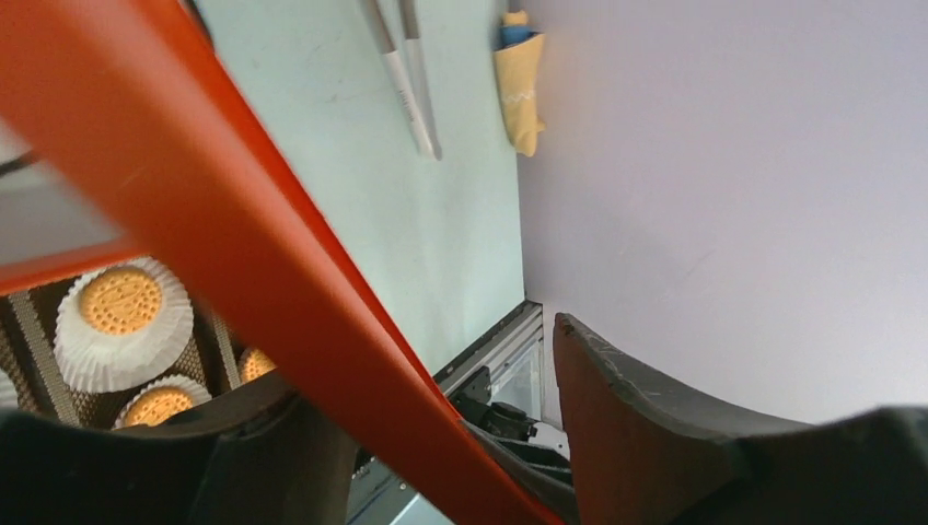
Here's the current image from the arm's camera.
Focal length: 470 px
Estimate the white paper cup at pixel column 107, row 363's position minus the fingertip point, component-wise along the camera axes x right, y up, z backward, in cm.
(-26.0, -5.5, -19.0)

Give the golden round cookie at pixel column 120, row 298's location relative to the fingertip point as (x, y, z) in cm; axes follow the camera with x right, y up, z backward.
(-24.5, -0.6, -18.3)

